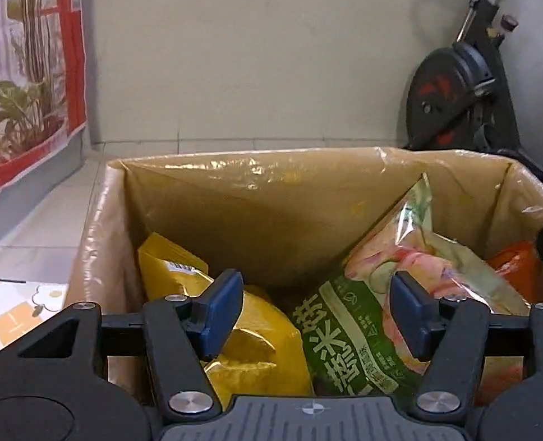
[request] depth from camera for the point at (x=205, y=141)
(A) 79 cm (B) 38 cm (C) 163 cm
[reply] C
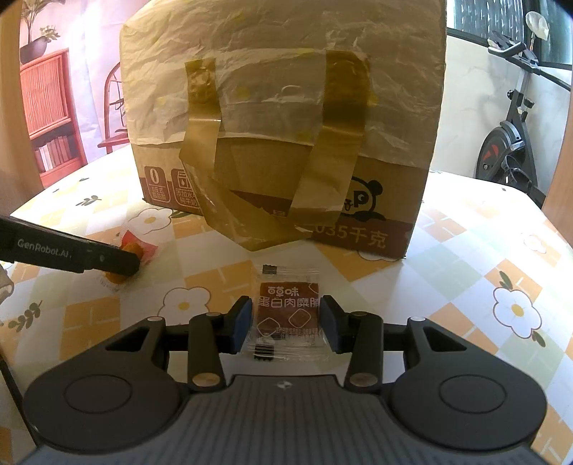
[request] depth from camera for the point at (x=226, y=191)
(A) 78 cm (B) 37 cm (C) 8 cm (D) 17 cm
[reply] D
